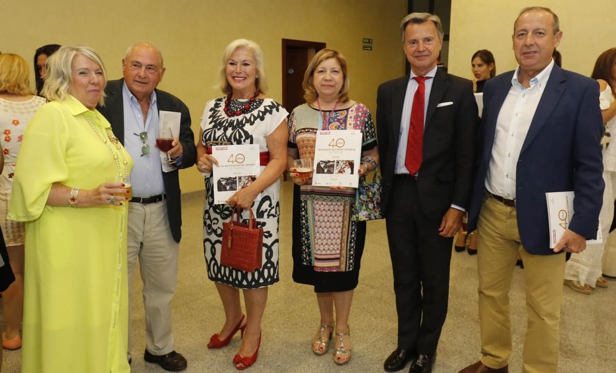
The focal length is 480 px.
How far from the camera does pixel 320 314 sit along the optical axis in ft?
10.8

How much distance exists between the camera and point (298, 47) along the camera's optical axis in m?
8.95

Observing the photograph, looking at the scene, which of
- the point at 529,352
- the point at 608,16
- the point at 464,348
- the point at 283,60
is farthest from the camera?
the point at 283,60

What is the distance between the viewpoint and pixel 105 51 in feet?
20.0

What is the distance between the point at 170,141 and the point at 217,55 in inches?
214

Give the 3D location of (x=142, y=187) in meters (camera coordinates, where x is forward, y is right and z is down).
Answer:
(2.46, -0.84, 0.00)

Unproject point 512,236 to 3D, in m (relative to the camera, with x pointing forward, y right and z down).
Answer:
(2.38, 1.01, 0.24)

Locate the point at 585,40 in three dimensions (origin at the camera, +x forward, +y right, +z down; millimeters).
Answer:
(4570, 2627, -1380)

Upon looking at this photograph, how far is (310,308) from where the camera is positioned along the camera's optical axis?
3.57 metres

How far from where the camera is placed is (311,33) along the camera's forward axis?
902 cm

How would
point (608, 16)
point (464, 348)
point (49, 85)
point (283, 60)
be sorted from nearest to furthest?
point (49, 85)
point (464, 348)
point (608, 16)
point (283, 60)

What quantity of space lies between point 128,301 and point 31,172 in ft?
2.75

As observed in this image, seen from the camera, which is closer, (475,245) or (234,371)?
(234,371)

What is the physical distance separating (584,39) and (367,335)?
11.6ft

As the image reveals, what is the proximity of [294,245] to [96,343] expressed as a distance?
1175 millimetres

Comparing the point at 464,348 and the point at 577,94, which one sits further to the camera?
the point at 464,348

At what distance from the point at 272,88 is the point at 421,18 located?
20.1ft

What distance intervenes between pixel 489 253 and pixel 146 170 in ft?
5.95

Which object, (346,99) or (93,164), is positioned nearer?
(93,164)

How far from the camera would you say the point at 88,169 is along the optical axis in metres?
2.01

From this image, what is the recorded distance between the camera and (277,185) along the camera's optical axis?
2.73 m

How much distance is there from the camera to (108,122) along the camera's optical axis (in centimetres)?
218

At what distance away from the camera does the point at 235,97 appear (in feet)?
8.82
